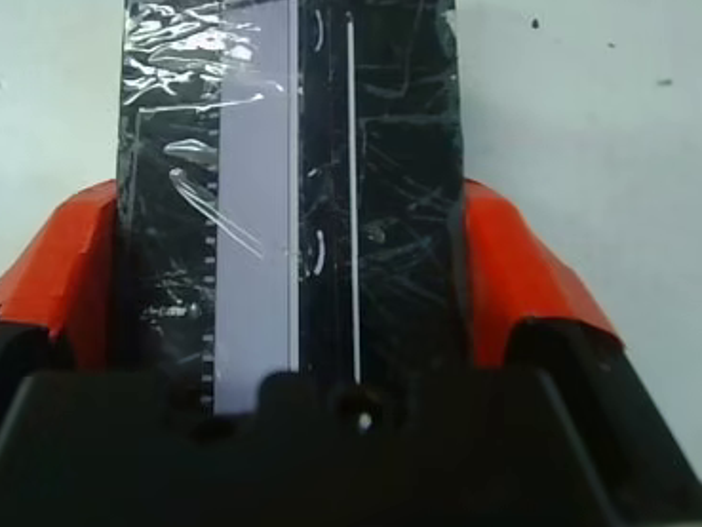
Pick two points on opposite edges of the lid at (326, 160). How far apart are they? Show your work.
Real size ~ 6.2 cm
Endpoints: (118, 164), (460, 159)
Size in the image = sqrt((460 - 118)**2 + (164 - 159)**2) = 342 px
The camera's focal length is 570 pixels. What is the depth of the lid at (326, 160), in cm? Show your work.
Distance = focal length * real size / size in the image = 570 * 6.2 / 342 = 10.3 cm
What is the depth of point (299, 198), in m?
0.10
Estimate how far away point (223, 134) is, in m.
0.10
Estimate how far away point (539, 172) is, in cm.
13.6
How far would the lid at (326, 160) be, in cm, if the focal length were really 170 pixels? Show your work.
Distance = focal length * real size / size in the image = 170 * 6.2 / 342 = 3.1 cm
